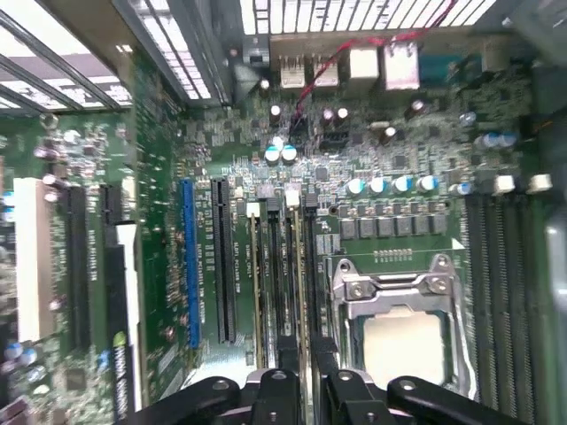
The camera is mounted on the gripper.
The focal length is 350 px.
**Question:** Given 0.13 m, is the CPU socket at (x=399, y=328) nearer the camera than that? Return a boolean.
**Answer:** False

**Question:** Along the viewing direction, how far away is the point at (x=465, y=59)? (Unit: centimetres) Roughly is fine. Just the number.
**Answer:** 19

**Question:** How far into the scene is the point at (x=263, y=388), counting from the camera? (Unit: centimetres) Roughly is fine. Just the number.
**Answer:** 10

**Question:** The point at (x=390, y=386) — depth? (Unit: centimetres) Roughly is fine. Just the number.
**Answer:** 10

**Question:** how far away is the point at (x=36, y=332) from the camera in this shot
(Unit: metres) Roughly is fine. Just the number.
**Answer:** 0.18

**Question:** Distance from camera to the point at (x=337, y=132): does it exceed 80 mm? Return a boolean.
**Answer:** True

